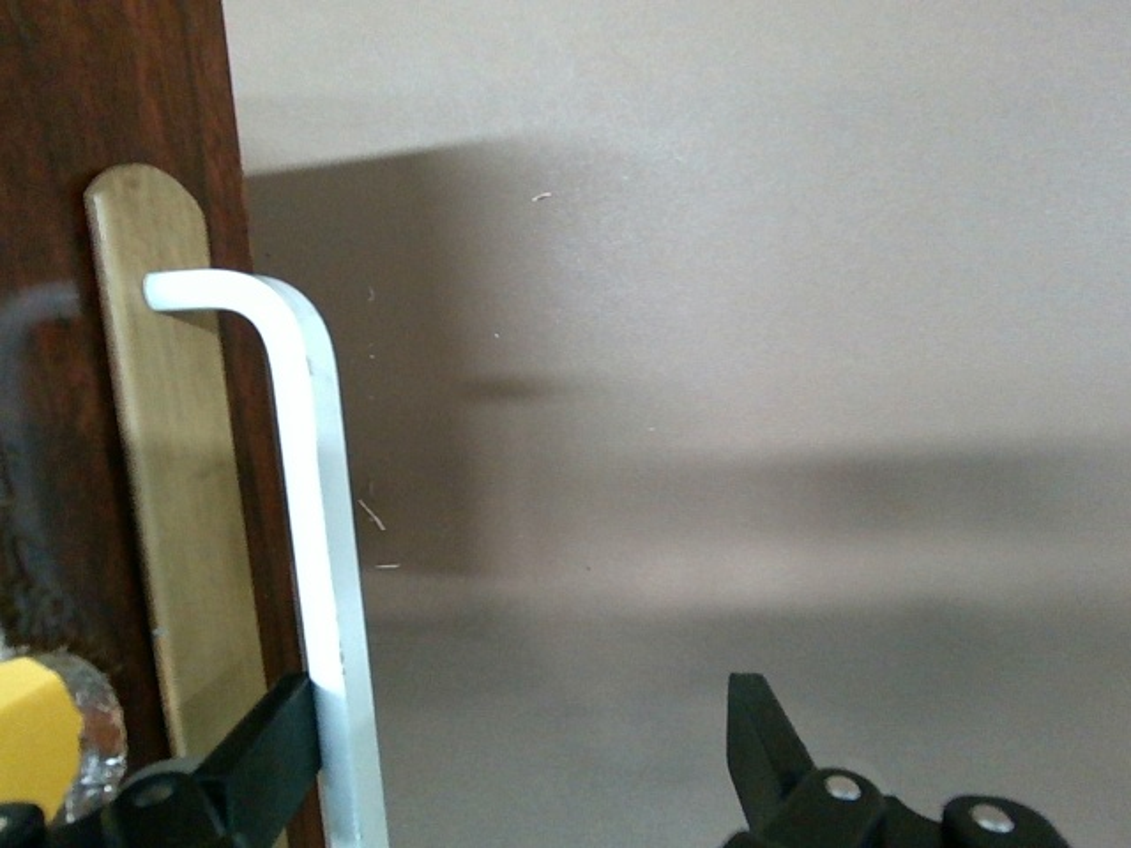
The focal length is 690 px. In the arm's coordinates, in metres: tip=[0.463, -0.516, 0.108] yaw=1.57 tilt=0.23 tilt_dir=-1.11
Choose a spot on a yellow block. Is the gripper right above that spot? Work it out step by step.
Yellow block: pixel (41, 723)
Where the gripper would land: (603, 532)
Offset right in the image ~ -0.076 m
Offset up in the image ~ 0.018 m (measured in the arm's xy plane; from this camera angle, the point appears below the landing spot)
Image right, in the arm's axes = (cos(yaw), sin(yaw)) = (cos(1.57), sin(1.57)) = (0.001, 1.000)
Image up, in the arm's axes = (-sin(yaw), cos(yaw)) = (-1.000, 0.001)
Move = offset right * image right + offset up * image up = -0.076 * (0.001, 1.000) + 0.018 * (-1.000, 0.001) = (-0.018, -0.076) m
Target = tip + move = (0.463, -0.516) + (-0.018, -0.076) = (0.445, -0.592) m
Length of the move = sqrt((-0.018)**2 + (-0.076)**2) = 0.078 m
Lined up (within 0.02 m)? 0.078 >= 0.02, so no
